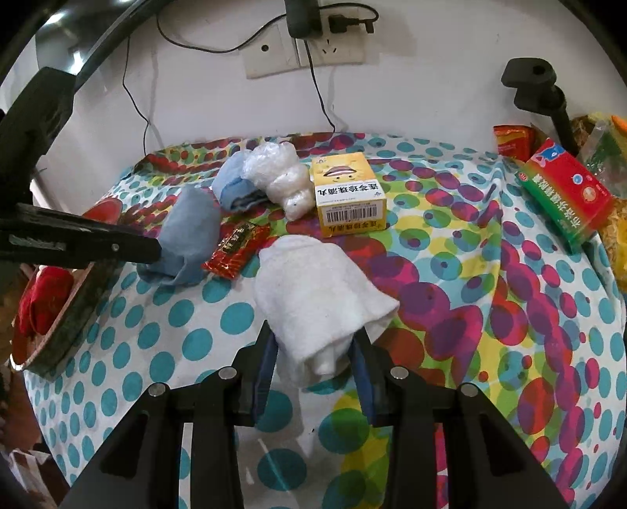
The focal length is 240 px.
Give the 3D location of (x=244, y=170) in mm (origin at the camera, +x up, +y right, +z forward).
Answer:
(86, -61, 198)

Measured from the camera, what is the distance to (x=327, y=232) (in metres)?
0.183

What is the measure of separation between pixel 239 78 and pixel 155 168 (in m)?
0.251

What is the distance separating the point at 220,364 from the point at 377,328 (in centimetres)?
9.5

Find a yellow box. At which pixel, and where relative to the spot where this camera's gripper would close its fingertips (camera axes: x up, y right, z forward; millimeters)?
[348,192], offset (91, 25, 41)

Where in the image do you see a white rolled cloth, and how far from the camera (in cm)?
(317, 289), 10.8 cm

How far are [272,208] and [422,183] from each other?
0.153 metres

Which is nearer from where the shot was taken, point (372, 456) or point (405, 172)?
point (372, 456)

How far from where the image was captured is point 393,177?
230 millimetres

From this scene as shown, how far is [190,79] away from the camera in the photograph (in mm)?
274

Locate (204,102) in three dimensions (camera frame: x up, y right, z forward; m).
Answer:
(0.277, -0.184, 0.309)

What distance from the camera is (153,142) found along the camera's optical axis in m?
0.386

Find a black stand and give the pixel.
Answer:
(537,90)

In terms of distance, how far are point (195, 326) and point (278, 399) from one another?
0.267 ft

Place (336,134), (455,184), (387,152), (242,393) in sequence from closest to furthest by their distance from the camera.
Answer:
(242,393), (455,184), (387,152), (336,134)

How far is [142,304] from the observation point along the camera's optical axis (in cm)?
17.5

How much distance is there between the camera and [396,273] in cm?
15.4

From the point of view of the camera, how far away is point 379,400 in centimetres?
6.5

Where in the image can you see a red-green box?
(564, 192)

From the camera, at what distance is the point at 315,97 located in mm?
282

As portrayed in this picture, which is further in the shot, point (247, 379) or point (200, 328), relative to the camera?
point (200, 328)
